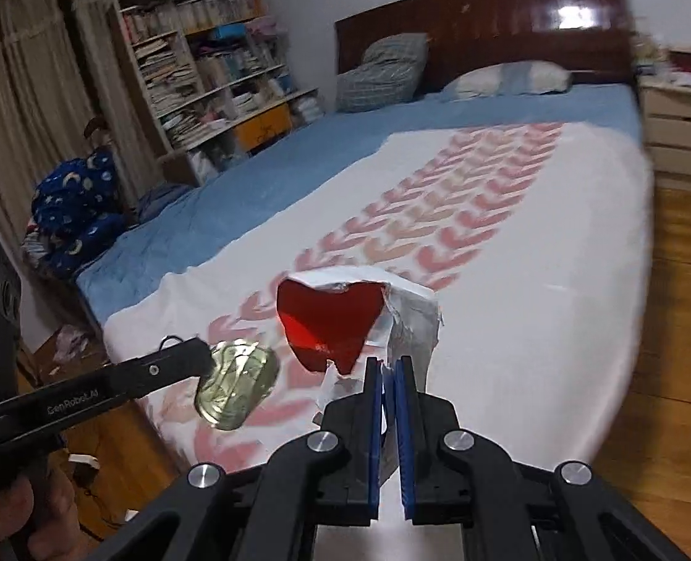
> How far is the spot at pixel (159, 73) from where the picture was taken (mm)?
1844mm
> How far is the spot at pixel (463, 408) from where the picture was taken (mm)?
317mm
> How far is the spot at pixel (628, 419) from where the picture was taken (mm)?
639mm
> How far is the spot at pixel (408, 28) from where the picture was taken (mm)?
1785mm
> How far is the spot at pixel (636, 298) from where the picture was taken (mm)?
384mm
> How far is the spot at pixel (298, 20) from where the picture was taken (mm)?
2243mm
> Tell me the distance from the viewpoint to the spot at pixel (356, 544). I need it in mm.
237mm
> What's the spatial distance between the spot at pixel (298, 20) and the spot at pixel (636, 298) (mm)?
2743mm
